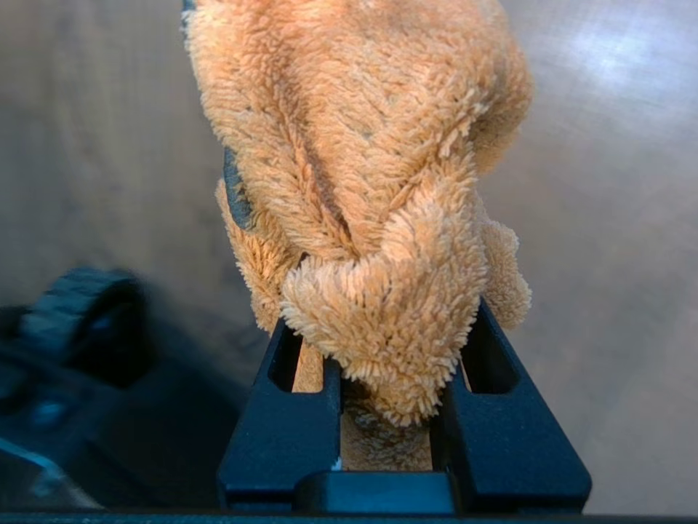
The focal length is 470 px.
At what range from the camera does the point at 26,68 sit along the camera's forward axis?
41.4 cm

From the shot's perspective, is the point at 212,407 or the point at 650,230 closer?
the point at 650,230

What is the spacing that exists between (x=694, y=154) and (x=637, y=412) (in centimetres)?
22.4

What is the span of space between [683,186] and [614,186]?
0.045 meters

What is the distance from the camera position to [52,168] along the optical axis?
0.451 metres

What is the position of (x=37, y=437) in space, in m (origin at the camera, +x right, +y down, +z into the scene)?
(-0.223, 0.126, 0.327)

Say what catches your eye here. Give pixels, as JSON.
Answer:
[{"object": "fuzzy orange cloth", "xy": [366, 145]}]

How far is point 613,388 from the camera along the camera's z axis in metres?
0.407

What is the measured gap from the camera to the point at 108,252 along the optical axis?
1.572 ft

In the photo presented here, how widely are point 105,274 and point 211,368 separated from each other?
151 millimetres

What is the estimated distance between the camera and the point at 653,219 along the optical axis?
13.64 inches

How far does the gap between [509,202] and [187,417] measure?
14.30 inches

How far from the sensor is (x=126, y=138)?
1.393ft

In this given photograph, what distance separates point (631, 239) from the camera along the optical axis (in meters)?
0.356

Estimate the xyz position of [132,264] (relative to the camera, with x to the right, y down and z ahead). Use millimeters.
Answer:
(-225, 3, 481)

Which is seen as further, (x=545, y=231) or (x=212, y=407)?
(x=212, y=407)

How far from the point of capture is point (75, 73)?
40.8 cm
